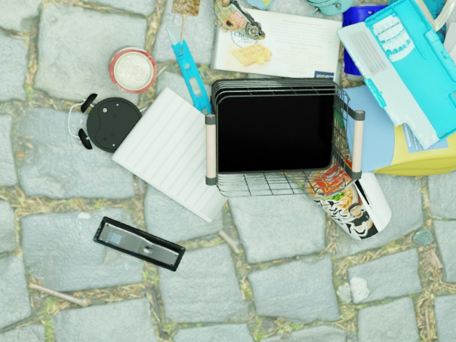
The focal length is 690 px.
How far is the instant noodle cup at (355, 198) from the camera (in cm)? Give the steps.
Edge pixels: (328, 170), (383, 229)
Physical size ≈ 13.9 cm
Size in pixels = √((383 - 328)² + (229 - 170)²) = 81 px
Depth = focal length · physical size / size in pixels = 690 · 13.9 / 81 = 118.4 cm
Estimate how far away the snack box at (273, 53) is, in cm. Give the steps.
Edge pixels: (214, 37), (340, 51)
Physical size ≈ 21.0 cm
Size in pixels = √((340 - 214)² + (51 - 37)²) = 127 px
Depth = focal length · physical size / size in pixels = 690 · 21.0 / 127 = 114.1 cm
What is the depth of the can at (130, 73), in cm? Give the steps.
Edge pixels: (108, 70), (156, 70)
Physical size ≈ 7.3 cm
Size in pixels = 156 - 108 = 48 px
Depth = focal length · physical size / size in pixels = 690 · 7.3 / 48 = 104.9 cm
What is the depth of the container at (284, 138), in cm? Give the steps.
Edge pixels: (206, 137), (362, 137)
Physical size ≈ 24.6 cm
Size in pixels = 362 - 206 = 156 px
Depth = focal length · physical size / size in pixels = 690 · 24.6 / 156 = 108.8 cm
